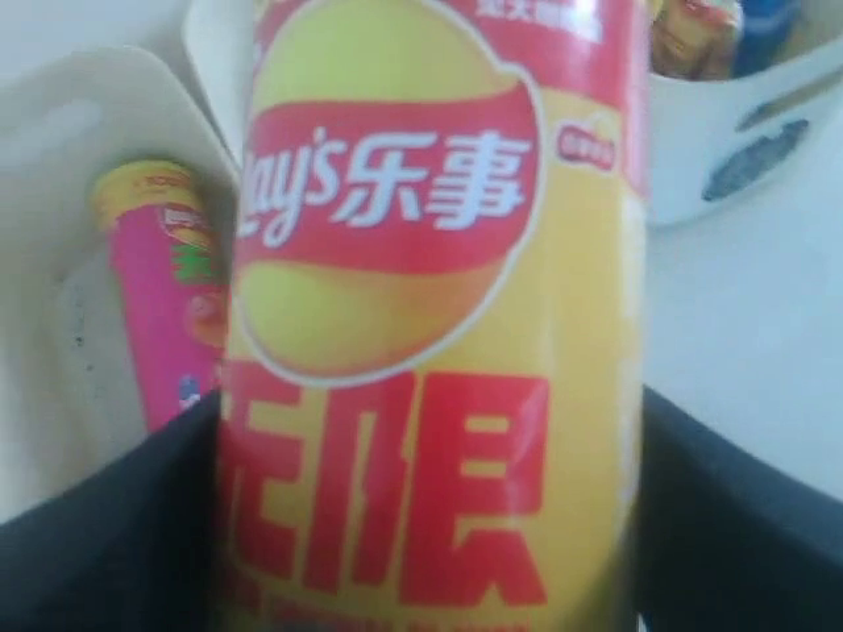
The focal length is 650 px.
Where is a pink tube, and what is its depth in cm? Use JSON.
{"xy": [161, 296], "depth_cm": 36.5}
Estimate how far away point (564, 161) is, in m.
0.081
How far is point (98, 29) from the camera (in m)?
0.375
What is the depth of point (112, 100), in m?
0.410
